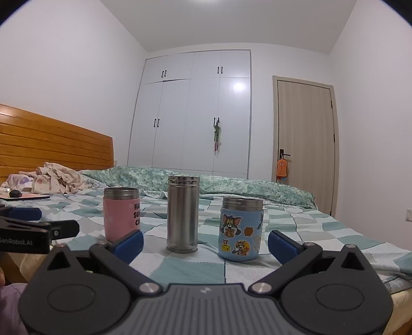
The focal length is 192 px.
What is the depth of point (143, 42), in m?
2.404
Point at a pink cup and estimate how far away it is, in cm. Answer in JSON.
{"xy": [121, 214], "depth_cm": 35.1}
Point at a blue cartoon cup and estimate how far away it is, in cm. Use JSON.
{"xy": [242, 229], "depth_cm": 32.2}
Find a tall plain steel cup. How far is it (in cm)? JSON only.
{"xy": [183, 213], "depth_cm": 35.6}
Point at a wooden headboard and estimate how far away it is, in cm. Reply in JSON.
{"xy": [51, 144], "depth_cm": 125.9}
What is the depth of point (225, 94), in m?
2.395
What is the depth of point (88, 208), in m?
0.576
